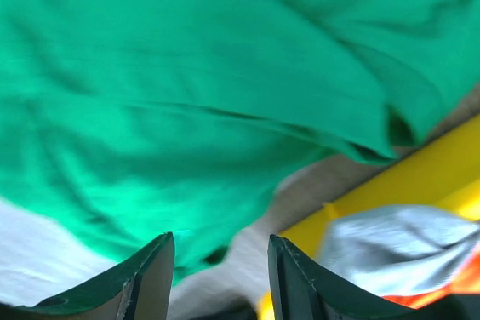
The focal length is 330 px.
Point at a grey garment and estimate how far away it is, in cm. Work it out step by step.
Position in the image: (392, 250)
Edges: (320, 250), (471, 250)
Apparent size = 471 - 320 = 151 px
True size ≈ 6.4 cm
Distance from the camera = focal length × true size / apparent size = 330 × 6.4 / 151 = 14.0 cm
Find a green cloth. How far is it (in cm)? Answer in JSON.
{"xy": [131, 121], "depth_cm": 16.1}
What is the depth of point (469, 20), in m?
0.141
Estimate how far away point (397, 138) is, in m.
0.173
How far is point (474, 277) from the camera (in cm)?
18.5
